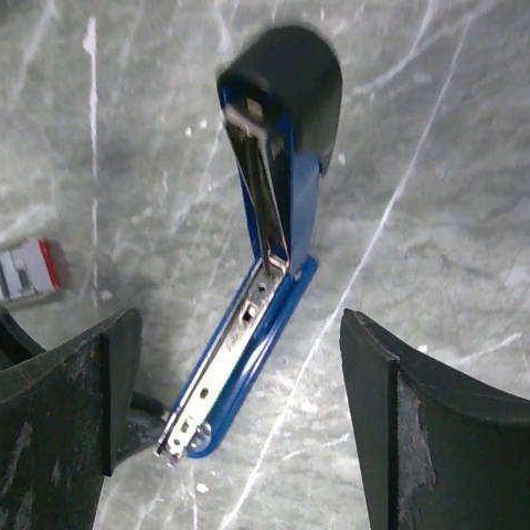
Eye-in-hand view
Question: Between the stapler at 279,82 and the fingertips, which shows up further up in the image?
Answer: the stapler at 279,82

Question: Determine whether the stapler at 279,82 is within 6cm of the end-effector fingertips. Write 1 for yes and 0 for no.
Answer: 0

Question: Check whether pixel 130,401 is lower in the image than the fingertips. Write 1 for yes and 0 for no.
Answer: 1

